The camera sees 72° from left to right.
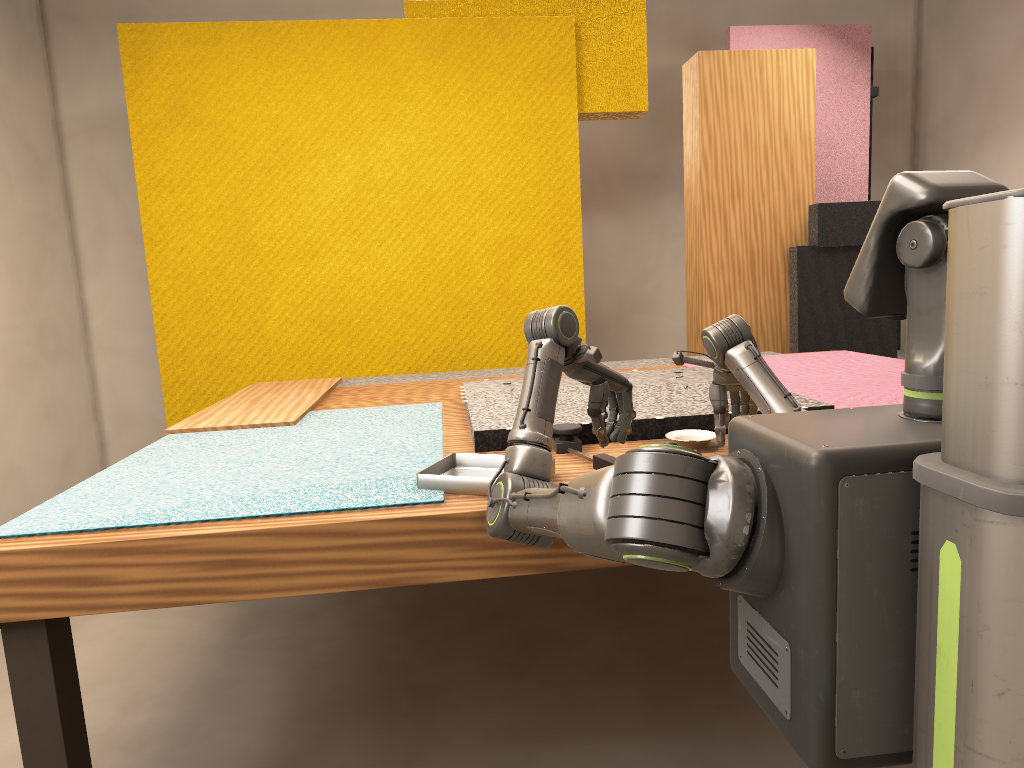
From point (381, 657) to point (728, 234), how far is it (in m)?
2.446

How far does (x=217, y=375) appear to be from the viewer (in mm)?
3172

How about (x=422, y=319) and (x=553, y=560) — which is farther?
(x=422, y=319)

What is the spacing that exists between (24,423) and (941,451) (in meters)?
3.891

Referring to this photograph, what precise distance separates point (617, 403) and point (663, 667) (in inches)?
39.21

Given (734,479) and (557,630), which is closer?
(734,479)

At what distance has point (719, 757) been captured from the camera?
158.8 cm

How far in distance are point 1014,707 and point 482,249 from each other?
2907mm

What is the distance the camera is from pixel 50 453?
11.690 ft

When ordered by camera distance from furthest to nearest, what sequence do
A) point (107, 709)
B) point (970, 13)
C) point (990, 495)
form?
1. point (970, 13)
2. point (107, 709)
3. point (990, 495)

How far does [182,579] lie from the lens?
3.683ft

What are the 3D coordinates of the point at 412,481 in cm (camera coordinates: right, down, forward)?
(-18.9, 18.5, 132.6)

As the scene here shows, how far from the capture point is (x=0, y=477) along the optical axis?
10.356 ft

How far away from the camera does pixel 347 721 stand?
5.879ft

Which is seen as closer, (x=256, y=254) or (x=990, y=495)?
(x=990, y=495)

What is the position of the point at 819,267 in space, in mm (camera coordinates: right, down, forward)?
(1448, -549, 3294)

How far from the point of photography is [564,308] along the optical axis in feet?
3.949

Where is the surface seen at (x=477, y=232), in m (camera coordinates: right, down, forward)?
(-0.158, -0.694, 3.202)

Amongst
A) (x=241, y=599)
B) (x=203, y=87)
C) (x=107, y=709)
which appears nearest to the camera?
(x=241, y=599)

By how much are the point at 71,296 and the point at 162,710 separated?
2832 mm

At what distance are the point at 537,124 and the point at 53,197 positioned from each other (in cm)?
264.4

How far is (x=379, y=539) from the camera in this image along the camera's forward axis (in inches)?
45.14

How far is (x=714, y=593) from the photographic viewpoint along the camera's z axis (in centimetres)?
239.9
